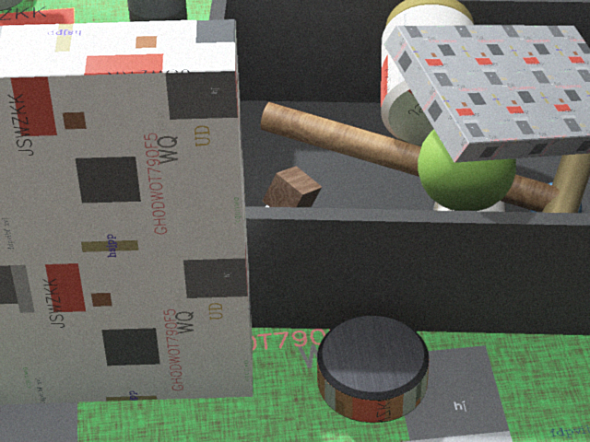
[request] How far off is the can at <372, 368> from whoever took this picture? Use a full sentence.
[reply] The can at <372, 368> appears at a camera distance of 43.7 inches.
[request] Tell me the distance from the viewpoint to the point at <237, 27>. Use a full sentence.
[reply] Along the camera's viewing axis, the point at <237, 27> is 52.8 inches out.
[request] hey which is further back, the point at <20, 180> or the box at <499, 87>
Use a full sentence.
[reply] Between the point at <20, 180> and the box at <499, 87>, the object deeper in the scene is the box at <499, 87>.
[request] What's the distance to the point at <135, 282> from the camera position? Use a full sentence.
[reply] The depth of the point at <135, 282> is 41.3 inches.
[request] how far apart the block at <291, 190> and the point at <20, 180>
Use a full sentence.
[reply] The segment joining the block at <291, 190> and the point at <20, 180> has a length of 10.4 inches.
